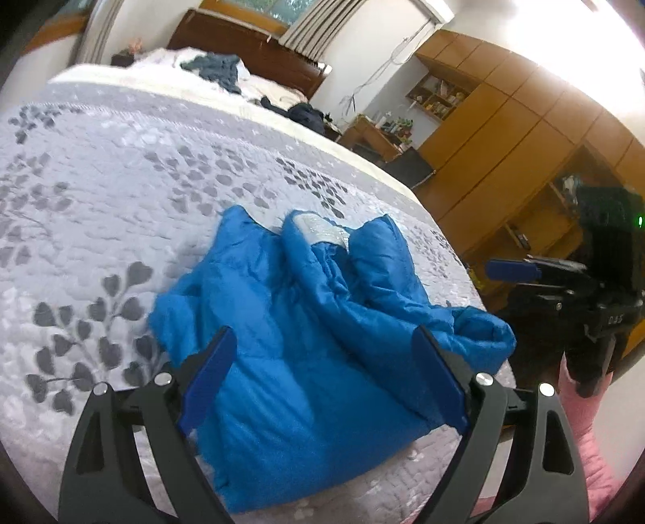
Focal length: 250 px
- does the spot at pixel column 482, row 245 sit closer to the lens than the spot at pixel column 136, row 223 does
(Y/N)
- N
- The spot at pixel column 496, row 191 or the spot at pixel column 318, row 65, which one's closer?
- the spot at pixel column 496, row 191
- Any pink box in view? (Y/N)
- N
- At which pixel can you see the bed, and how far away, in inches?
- column 121, row 169, 8.5 inches
